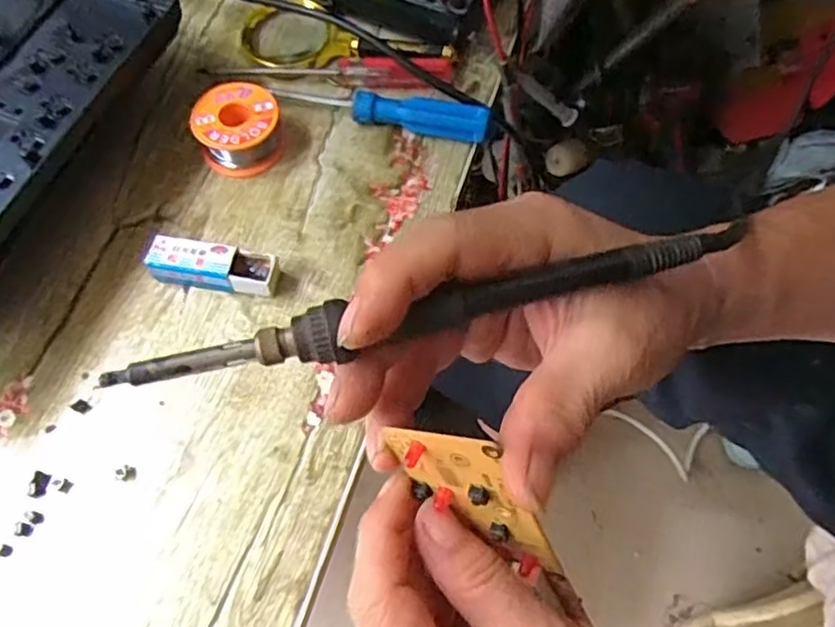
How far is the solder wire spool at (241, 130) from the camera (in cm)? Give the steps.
Edge pixels: (235, 81), (235, 178)
True span: about 6.2 cm
Apparent span = 178 - 81 = 97 px
Focal length: about 660 px
Distance from the camera = focal length * true span / apparent span = 660 * 6.2 / 97 = 42.2 cm
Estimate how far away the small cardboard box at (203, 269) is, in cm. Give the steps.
Edge pixels: (144, 257), (278, 277)
True span: about 7.8 cm
Apparent span = sqrt((278 - 144)^2 + (277 - 257)^2) = 135 px
Distance from the camera = focal length * true span / apparent span = 660 * 7.8 / 135 = 38.1 cm
